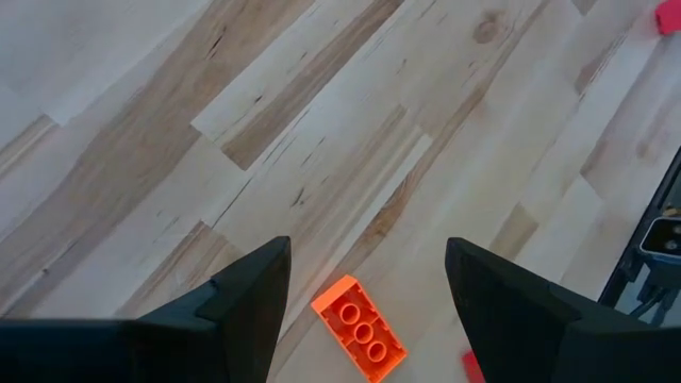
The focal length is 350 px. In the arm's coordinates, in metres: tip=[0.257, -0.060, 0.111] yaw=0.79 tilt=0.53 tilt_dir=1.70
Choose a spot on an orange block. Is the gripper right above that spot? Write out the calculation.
Orange block: pixel (344, 306)
Where the gripper would land: (294, 234)
Offset right in the image ≈ 0.027 m
Offset up in the image ≈ -0.045 m
Image right, in the arm's axes = (cos(yaw), sin(yaw)) = (cos(0.79), sin(0.79)) = (0.704, 0.710)
Image up, in the arm's axes = (-sin(yaw), cos(yaw)) = (-0.710, 0.704)
Move = offset right × image right + offset up × image up = 0.027 × (0.704, 0.710) + (-0.045) × (-0.710, 0.704) = (0.051, -0.013) m
New position = tip + move = (0.257, -0.060) + (0.051, -0.013) = (0.308, -0.073) m
Distance to move = √(0.051² + (-0.013)²) = 0.053 m
Lined up (within 0.02 m)? 0.053 ≥ 0.02, so no
